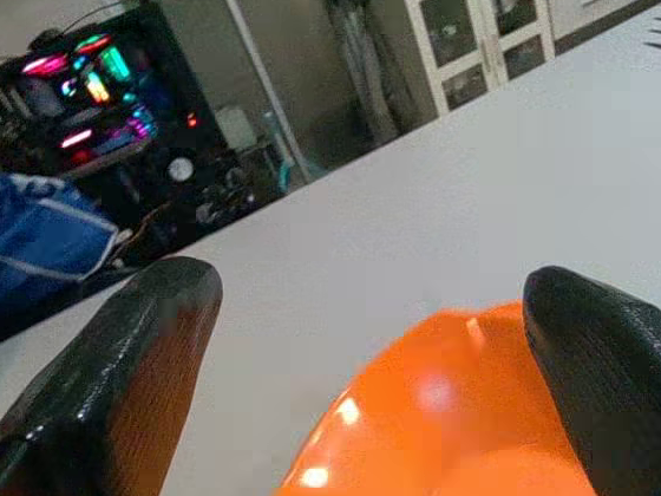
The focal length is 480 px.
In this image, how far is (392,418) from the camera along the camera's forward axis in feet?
0.84

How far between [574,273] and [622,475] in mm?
34

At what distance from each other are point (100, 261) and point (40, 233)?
0.10 metres

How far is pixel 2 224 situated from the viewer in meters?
0.80

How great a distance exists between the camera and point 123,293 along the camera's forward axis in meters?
0.08

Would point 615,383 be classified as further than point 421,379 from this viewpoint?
No

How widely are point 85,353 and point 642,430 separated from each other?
0.07 meters

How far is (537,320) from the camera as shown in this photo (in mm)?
95

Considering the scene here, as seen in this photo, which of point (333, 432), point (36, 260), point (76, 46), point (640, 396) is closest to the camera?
point (640, 396)

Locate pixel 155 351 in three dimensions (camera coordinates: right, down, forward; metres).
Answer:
(-0.025, 0.015, 0.071)

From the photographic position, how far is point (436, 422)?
25.8 cm

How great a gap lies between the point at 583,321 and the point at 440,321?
201 mm

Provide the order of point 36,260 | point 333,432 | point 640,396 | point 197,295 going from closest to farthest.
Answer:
point 640,396 < point 197,295 < point 333,432 < point 36,260

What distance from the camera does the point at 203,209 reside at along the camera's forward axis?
41.54 inches

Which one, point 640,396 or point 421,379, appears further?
point 421,379

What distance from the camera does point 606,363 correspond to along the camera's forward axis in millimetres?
72

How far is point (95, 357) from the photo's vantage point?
2.51 inches

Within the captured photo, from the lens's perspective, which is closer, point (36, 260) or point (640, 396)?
point (640, 396)

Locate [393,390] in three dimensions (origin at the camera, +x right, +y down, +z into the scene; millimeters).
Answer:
(35, 77, 263)

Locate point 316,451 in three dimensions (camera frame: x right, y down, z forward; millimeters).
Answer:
(-6, 99, 235)

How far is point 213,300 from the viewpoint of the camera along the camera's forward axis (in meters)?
0.10

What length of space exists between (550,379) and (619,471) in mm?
23

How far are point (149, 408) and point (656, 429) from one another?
0.07 metres
